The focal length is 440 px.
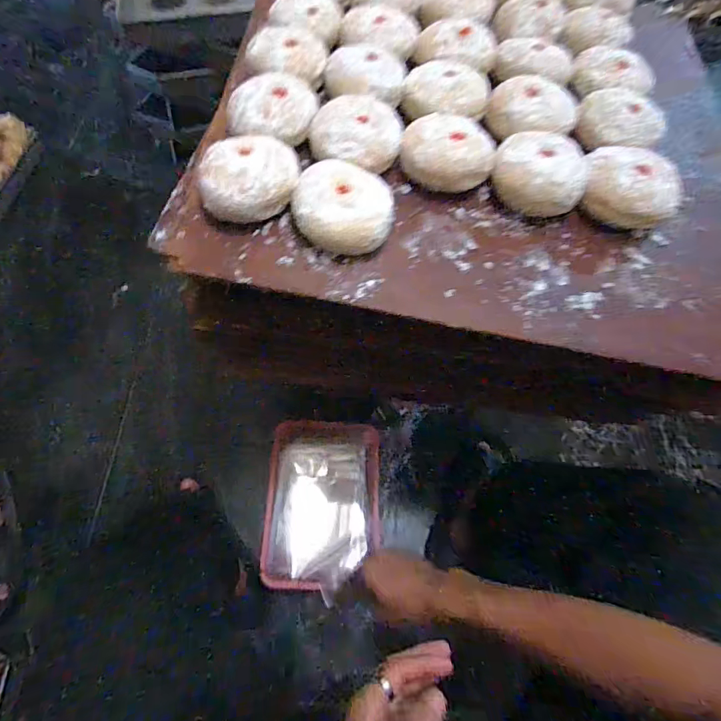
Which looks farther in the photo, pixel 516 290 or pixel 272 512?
pixel 272 512

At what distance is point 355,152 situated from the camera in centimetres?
38.5

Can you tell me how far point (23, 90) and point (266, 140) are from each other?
65.62 inches

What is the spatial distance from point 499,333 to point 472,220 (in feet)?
0.389

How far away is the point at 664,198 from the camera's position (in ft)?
1.368

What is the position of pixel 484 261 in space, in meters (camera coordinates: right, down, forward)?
(0.112, -0.092, 0.399)

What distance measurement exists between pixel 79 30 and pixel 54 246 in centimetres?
91.9

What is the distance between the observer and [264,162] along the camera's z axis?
355mm

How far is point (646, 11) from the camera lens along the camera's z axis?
149.4cm

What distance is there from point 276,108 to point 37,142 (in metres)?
1.249

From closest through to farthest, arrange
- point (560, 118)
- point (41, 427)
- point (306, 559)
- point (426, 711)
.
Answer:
point (426, 711), point (560, 118), point (306, 559), point (41, 427)

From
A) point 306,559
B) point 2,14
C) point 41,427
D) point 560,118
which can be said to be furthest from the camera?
point 2,14

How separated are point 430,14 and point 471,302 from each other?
15.79 inches

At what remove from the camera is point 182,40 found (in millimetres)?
1038

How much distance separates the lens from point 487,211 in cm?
42.5

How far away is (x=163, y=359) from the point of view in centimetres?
98.6

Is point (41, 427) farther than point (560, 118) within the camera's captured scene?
Yes

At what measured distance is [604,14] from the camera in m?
0.516

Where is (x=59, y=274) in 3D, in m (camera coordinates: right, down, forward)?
(-0.831, -0.239, 1.135)

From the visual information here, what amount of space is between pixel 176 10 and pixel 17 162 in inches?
23.67

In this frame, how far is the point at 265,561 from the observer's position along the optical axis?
765 mm

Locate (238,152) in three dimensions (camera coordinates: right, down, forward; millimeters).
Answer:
(-108, -185, 364)

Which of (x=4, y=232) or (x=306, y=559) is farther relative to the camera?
(x=4, y=232)
